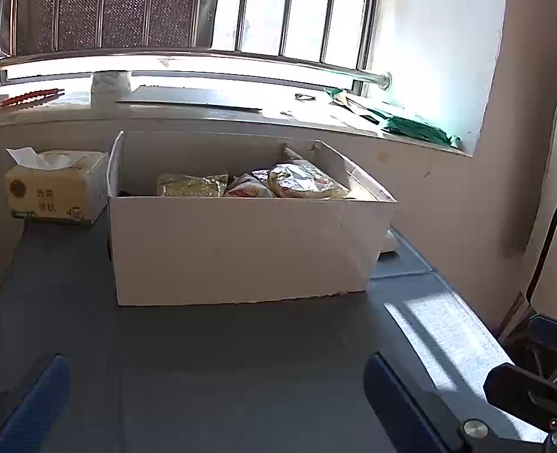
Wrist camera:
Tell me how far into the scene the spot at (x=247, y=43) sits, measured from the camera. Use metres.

0.907 metres

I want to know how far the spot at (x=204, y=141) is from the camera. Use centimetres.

47.0 centimetres

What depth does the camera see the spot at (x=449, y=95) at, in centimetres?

81.1 centimetres

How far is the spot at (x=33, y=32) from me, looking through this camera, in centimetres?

68.9 centimetres

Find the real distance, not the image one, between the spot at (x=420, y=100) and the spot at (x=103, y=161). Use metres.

0.852 metres

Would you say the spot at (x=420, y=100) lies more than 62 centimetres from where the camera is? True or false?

True

